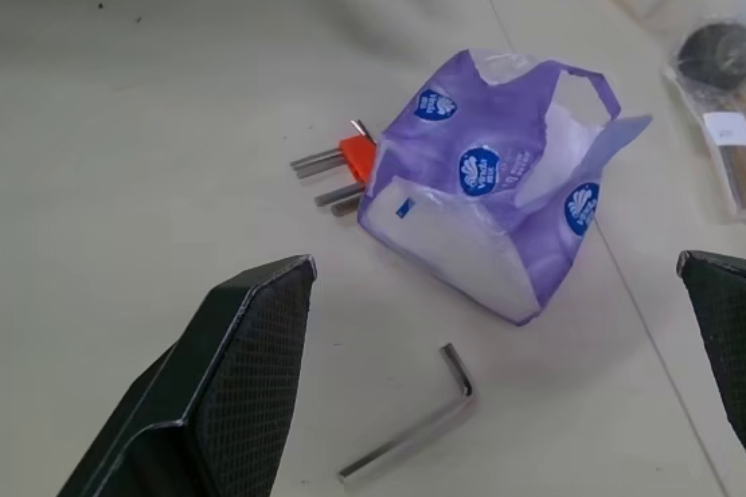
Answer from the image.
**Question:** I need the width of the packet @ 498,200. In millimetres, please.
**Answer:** 100 millimetres

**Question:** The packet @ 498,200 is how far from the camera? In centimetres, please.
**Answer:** 21.8 centimetres

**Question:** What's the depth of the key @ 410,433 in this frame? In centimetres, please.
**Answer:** 20.4 centimetres

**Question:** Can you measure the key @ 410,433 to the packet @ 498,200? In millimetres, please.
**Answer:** 98 millimetres

